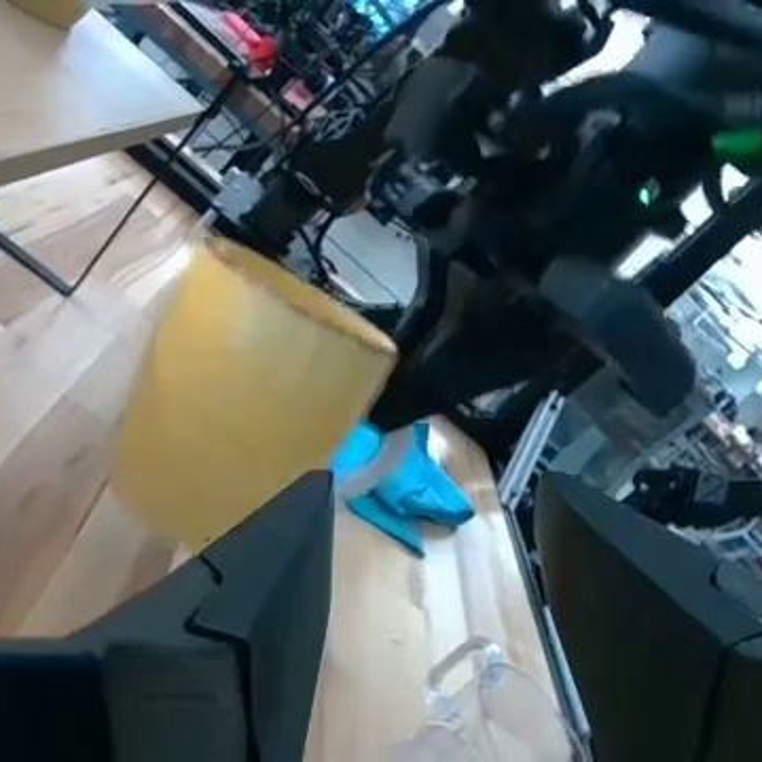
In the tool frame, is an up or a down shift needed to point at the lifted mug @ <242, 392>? down
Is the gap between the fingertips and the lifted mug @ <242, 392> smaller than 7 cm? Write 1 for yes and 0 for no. 0
